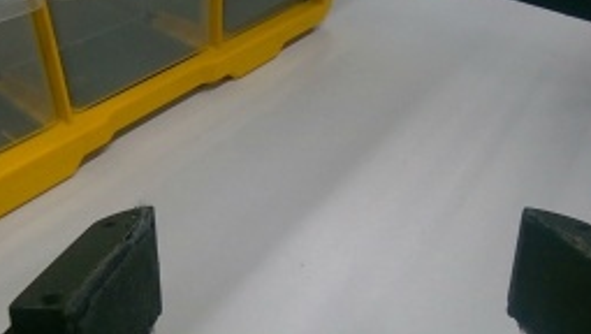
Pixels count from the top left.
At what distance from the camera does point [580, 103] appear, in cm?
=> 40.9 centimeters
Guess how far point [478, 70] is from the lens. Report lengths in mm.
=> 429 millimeters
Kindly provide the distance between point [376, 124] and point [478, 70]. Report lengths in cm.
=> 13.4 centimeters
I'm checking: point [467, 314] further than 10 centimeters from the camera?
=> yes
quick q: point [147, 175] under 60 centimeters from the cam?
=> yes
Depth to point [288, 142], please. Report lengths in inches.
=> 12.8 inches
